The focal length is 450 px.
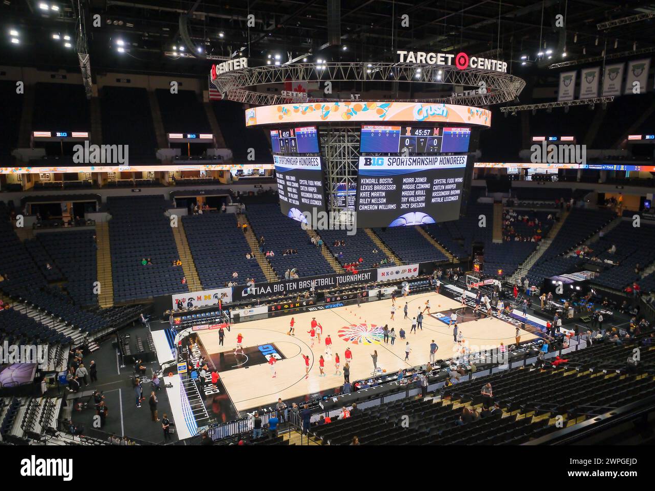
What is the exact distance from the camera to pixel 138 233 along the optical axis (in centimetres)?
3276

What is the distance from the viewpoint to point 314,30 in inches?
1137

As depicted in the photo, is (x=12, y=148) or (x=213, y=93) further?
(x=213, y=93)

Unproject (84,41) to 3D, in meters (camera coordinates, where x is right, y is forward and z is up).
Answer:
(-10.46, 19.58, 8.79)

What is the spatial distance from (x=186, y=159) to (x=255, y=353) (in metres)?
20.5

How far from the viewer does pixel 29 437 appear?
1360 cm

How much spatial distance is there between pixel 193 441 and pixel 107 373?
315 inches

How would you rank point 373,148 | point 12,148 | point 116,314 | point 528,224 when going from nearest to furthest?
1. point 373,148
2. point 116,314
3. point 12,148
4. point 528,224

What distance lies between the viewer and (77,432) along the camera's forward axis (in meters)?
14.9

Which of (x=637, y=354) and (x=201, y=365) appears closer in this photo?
(x=637, y=354)

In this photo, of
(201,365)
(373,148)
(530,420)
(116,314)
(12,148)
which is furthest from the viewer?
(12,148)

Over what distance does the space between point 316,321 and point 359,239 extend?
39.9ft

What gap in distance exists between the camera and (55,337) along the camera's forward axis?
2144 cm

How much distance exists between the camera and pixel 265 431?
1509 cm

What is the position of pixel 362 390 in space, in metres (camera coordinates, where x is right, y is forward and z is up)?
(1.48, 18.90, -6.04)

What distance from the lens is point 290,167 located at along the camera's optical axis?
17.7m

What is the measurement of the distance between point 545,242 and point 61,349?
34832 mm

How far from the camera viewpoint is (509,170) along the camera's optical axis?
44637mm

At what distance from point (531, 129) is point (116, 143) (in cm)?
3749

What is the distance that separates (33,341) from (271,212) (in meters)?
21.6

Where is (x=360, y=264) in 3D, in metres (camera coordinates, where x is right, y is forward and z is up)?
(2.56, 34.87, -1.44)

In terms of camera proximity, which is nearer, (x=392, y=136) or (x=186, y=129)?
(x=392, y=136)
